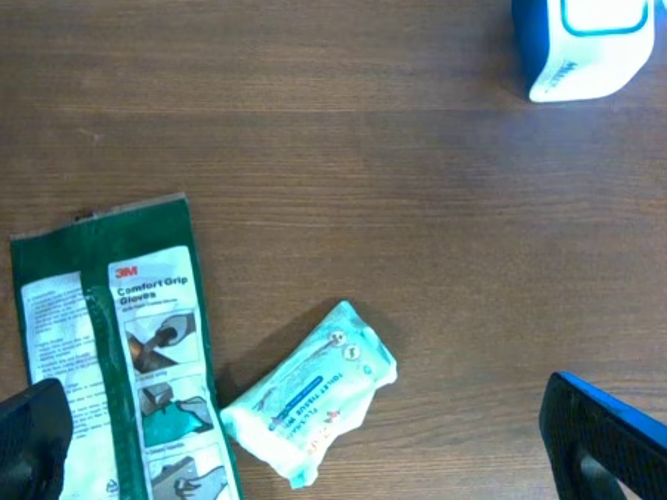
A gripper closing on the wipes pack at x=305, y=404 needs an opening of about 6.2 centimeters.
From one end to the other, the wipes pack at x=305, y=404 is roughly 11.5 centimeters.
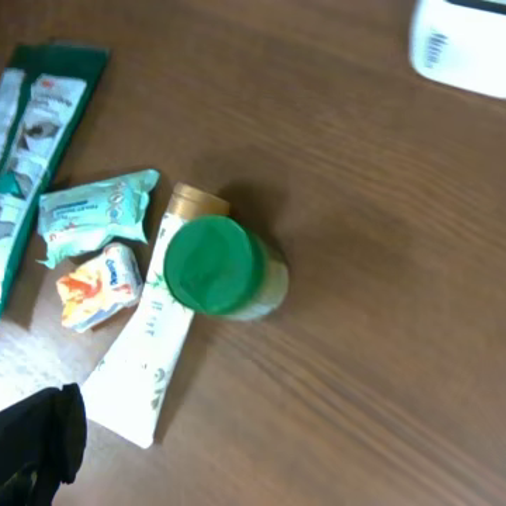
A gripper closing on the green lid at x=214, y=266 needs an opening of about 7.0 centimeters.
